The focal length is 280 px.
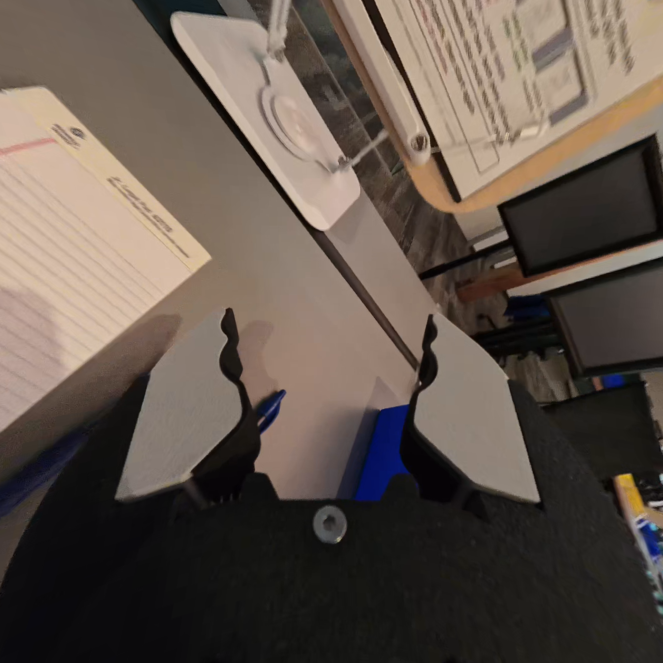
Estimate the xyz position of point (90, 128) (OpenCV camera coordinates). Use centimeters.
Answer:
(-15.5, -13.0, 17.9)

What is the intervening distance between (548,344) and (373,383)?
5.375 feet

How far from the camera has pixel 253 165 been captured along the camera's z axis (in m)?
0.274

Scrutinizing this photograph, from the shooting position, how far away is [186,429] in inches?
2.70

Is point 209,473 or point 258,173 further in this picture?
point 258,173

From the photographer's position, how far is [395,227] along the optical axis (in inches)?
88.77

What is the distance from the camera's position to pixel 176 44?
245mm

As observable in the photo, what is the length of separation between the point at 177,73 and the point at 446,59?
0.713ft

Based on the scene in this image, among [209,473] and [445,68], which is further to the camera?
[445,68]

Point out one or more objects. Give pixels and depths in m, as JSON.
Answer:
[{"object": "grey table", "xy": [229, 201], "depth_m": 0.244}]

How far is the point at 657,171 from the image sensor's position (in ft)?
2.054

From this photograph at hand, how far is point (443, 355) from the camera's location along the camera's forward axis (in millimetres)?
95

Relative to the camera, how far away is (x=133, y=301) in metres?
0.172

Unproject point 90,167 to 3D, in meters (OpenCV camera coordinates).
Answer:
(-0.149, -0.101, 0.172)

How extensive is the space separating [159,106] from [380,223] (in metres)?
0.313

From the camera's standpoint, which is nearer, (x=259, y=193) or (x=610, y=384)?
(x=259, y=193)

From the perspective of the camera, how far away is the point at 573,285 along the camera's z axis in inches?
24.35

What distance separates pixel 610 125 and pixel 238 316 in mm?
316
